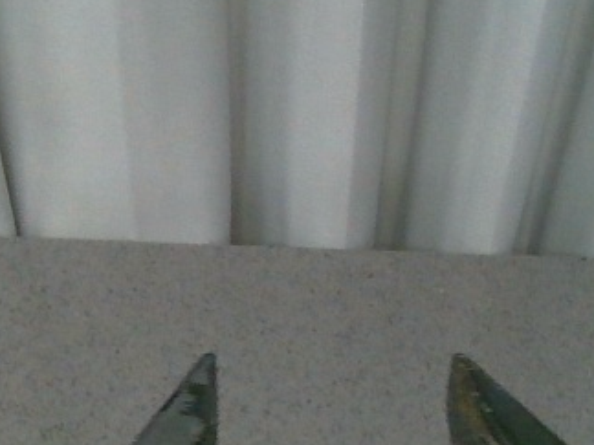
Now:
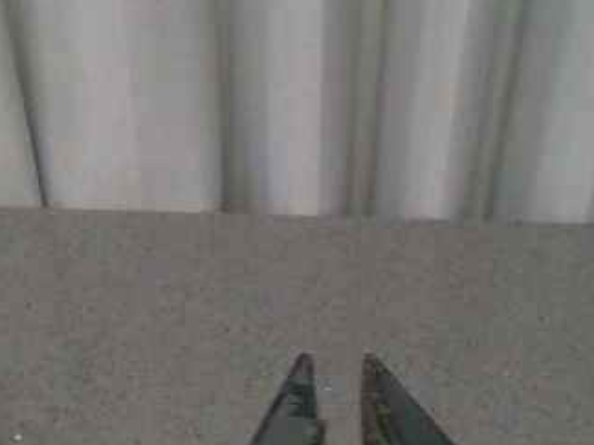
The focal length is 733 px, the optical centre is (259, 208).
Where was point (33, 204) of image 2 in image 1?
[5, 232]
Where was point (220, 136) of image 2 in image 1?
[231, 156]
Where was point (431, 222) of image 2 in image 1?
[481, 259]
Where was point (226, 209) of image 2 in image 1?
[236, 241]
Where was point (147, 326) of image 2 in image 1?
[145, 406]
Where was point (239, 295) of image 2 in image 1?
[258, 361]
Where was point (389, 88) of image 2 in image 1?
[436, 100]
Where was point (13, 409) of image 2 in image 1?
out of view
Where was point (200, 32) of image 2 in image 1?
[210, 32]
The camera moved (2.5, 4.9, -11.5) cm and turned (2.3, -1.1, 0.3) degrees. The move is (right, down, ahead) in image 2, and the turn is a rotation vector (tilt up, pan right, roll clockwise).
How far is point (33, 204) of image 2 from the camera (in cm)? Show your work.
Same point in image 1: (5, 232)
Lens distortion: small
Without the rotation = (5, 232) rotated by (-2.3, 1.1, -0.3) degrees = (20, 263)
Disparity in y = 263 − 204 = 59 px
Pixels from centre = 263 − 208 = 55 px
Depth = (focal length × move down − pixels from centre × move ahead) ÷ disparity = (733 × 4.9 − 55 × (-11.5)) ÷ 59 = (3591.7 − (-632.5)) ÷ 59 = 4224.2 ÷ 59 = 71.6 cm
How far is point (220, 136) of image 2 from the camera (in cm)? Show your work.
Same point in image 1: (231, 156)
Lens distortion: small
Without the rotation = (231, 156) rotated by (-2.3, 1.1, -0.3) degrees = (245, 186)
Disparity in y = 186 − 136 = 50 px
Pixels from centre = 186 − 208 = -22 px
Depth = (focal length × move down − pixels from centre × move ahead) ÷ disparity = (733 × 4.9 − (-22) × (-11.5)) ÷ 50 = (3591.7 − 253) ÷ 50 = 3338.7 ÷ 50 = 66.8 cm
